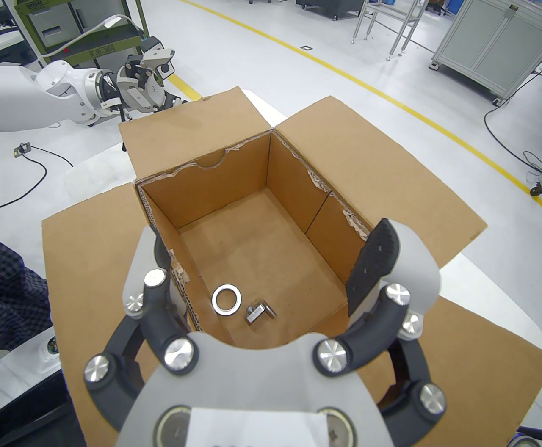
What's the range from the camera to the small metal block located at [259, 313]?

33.1 cm

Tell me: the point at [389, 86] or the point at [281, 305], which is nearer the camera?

The point at [281, 305]

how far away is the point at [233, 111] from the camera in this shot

34.2 cm

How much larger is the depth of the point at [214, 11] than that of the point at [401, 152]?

247.2 cm

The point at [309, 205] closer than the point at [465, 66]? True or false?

True

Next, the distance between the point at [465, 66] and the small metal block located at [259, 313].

336.3 cm

